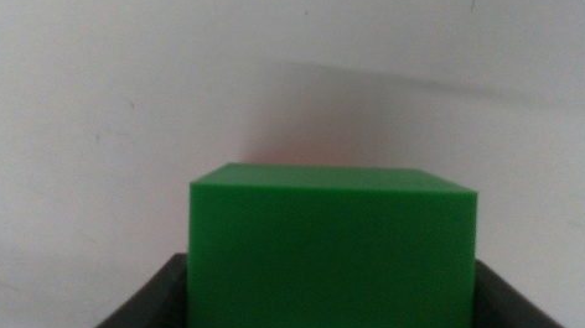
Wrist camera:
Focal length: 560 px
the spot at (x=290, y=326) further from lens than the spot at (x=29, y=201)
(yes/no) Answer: No
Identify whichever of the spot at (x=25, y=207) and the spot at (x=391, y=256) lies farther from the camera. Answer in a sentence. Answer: Depth comparison of the spot at (x=25, y=207) and the spot at (x=391, y=256): the farther is the spot at (x=25, y=207).
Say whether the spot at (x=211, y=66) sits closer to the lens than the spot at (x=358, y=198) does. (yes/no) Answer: No
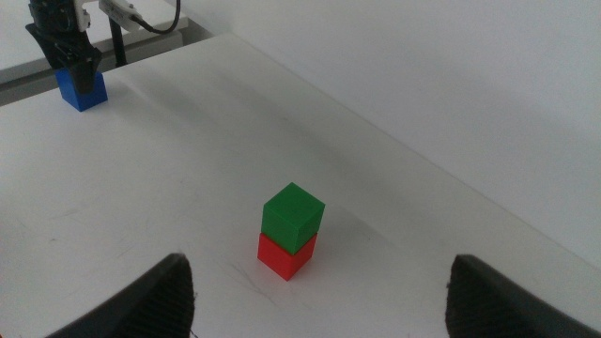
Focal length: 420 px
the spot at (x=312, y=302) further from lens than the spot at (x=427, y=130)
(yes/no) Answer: No
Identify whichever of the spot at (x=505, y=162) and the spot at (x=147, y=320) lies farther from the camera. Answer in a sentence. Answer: Depth comparison of the spot at (x=505, y=162) and the spot at (x=147, y=320): the farther is the spot at (x=505, y=162).
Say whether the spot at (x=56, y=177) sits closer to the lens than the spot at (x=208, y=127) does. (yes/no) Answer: Yes
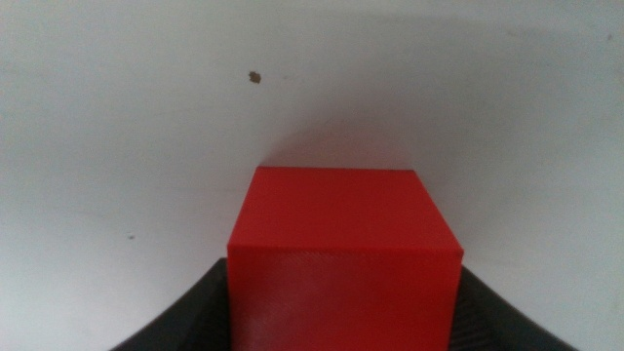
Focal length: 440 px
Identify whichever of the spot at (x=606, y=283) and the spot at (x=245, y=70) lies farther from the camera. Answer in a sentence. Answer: Depth comparison of the spot at (x=606, y=283) and the spot at (x=245, y=70): the farther is the spot at (x=606, y=283).
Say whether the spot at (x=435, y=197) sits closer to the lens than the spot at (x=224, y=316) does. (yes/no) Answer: No
